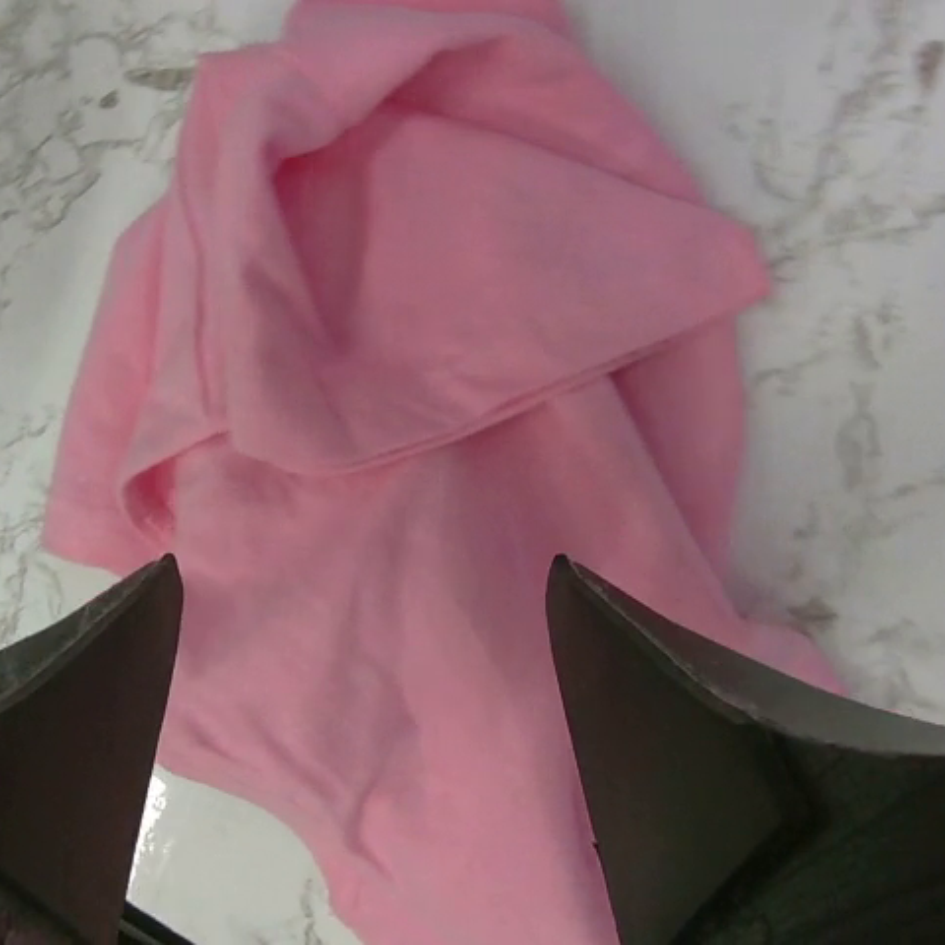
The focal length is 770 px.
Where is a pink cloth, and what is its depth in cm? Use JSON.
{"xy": [412, 345], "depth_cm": 22.2}
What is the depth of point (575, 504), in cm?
21.8
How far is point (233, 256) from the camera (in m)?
0.195
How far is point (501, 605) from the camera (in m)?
0.216
